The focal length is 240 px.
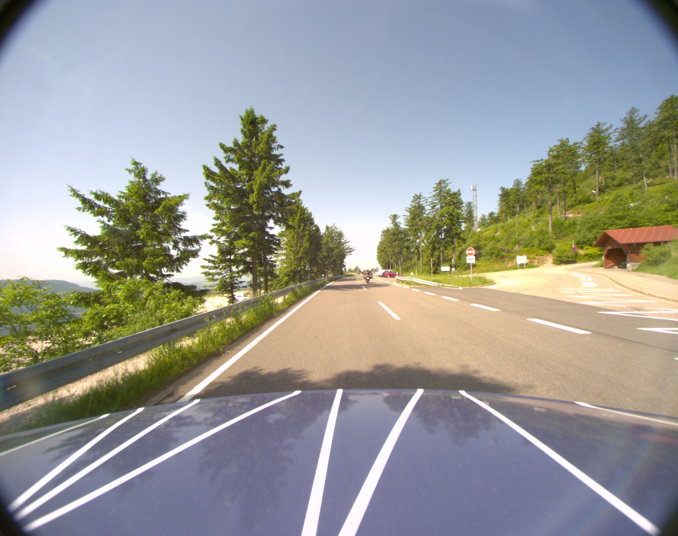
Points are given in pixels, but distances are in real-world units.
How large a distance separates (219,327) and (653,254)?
33.1 meters

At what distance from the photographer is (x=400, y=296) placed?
14.2m

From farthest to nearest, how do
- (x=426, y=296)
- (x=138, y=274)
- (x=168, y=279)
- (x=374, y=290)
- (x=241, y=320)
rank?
(x=374, y=290) → (x=426, y=296) → (x=168, y=279) → (x=138, y=274) → (x=241, y=320)

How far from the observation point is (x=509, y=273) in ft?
120

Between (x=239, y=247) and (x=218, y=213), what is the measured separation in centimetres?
299

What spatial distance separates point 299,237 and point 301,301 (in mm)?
22807

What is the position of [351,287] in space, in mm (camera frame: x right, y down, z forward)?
(1008, 1570, 22193)

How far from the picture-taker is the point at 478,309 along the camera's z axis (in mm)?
9045

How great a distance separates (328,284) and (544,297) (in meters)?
20.5

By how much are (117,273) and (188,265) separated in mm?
2366

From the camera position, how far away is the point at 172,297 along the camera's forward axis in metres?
9.48

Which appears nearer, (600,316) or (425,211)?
(600,316)

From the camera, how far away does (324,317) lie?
336 inches

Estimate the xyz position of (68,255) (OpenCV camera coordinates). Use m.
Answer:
(-8.57, -0.47, 7.52)

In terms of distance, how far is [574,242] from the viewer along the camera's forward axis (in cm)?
3972

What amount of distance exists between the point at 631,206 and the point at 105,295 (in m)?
70.9

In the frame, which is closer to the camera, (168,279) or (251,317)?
(251,317)

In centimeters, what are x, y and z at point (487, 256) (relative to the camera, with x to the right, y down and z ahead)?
(2918, -283, 4716)

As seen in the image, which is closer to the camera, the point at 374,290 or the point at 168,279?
the point at 168,279

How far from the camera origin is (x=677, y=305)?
8138 mm

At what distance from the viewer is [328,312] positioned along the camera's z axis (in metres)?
9.58

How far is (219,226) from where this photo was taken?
698 inches

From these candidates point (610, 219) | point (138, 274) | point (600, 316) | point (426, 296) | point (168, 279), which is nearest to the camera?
point (600, 316)
